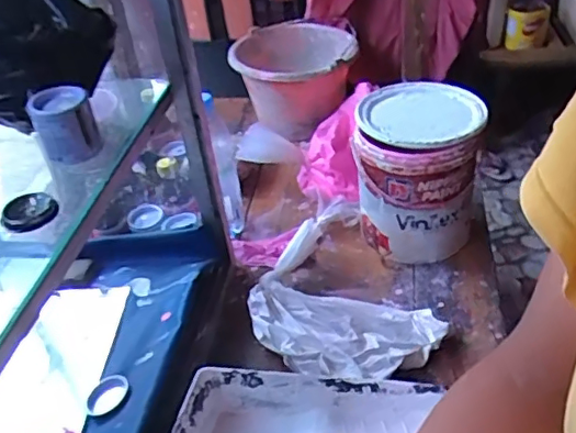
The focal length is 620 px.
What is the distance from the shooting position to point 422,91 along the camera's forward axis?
2.984ft

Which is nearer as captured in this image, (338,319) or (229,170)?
(338,319)

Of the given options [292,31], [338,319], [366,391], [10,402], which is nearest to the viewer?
[366,391]

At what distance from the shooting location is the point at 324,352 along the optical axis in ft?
2.445

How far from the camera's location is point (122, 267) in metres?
0.891

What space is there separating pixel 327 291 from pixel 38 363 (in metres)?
0.570

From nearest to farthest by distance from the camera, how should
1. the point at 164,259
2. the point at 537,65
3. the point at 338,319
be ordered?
the point at 338,319 < the point at 164,259 < the point at 537,65

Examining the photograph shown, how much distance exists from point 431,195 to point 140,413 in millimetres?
456

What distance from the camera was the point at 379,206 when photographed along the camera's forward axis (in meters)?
0.861

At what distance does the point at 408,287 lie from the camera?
874 millimetres

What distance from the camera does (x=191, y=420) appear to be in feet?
2.224

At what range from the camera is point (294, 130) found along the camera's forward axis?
1.190m

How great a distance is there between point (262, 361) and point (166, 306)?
0.475ft

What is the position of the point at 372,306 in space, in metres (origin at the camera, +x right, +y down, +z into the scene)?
(0.113, 0.120, 0.822)

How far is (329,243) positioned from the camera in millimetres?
964

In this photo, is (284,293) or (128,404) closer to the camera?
(128,404)

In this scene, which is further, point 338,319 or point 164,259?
point 164,259

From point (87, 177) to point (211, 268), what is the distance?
0.814ft

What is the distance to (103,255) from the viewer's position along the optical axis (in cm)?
90.4

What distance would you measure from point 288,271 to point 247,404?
0.230m

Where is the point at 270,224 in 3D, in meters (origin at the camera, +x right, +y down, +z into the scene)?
(-0.029, 0.014, 1.040)

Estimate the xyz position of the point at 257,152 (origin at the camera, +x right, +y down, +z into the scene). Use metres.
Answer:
(-0.052, -0.109, 1.051)

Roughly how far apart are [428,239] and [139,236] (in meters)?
0.417
